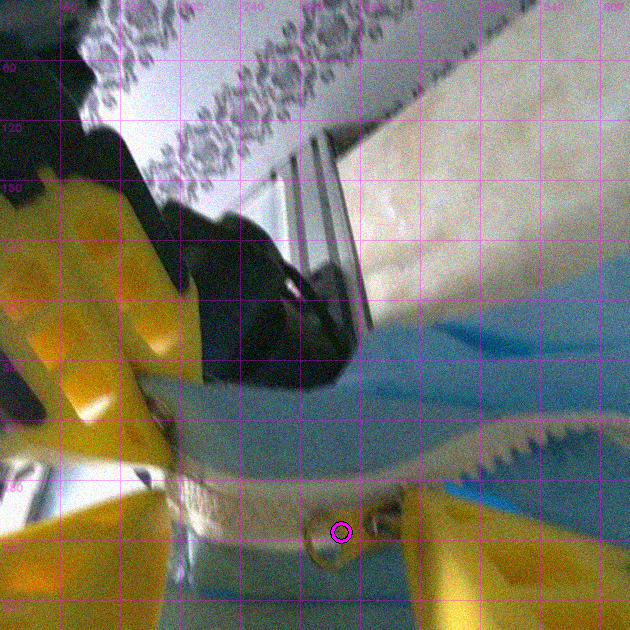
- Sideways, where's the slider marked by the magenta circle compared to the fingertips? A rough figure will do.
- Right by 11 millimetres.
